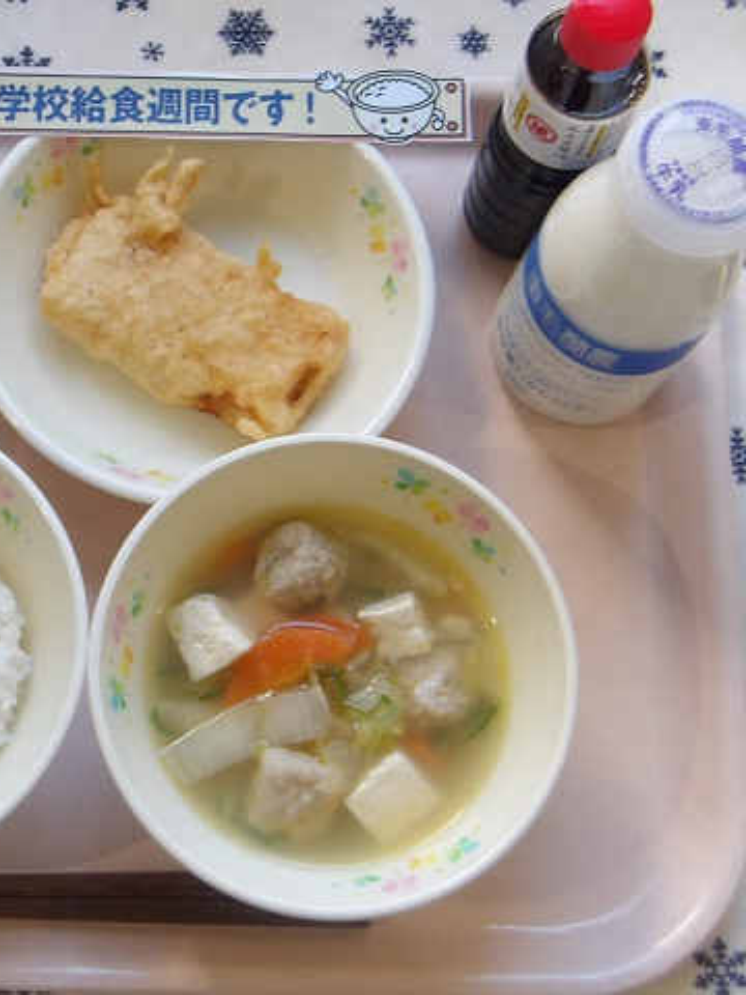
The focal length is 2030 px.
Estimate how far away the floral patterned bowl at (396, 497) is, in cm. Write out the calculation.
Edge pixels: (87, 675), (578, 675)
Real size ≈ 14.1 cm
Size in pixels = 578 - 87 = 491 px
Distance from the camera = focal length × real size / size in pixels = 2030 × 14.1 / 491 = 58.3 cm
